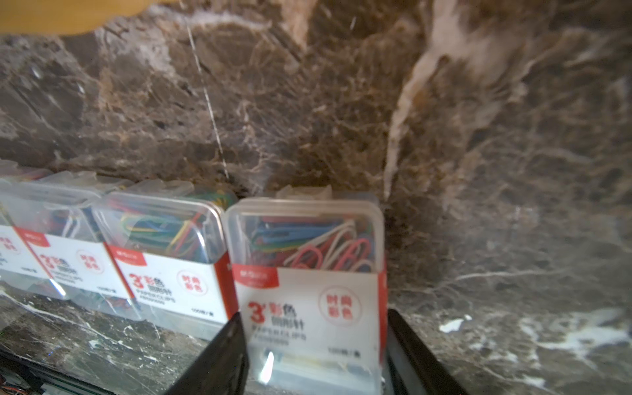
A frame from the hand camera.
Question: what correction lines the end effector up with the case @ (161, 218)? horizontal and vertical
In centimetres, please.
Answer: Left by 6 cm, up by 4 cm

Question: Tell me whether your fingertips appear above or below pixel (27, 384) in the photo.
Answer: Above

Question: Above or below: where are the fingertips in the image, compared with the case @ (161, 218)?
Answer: Below

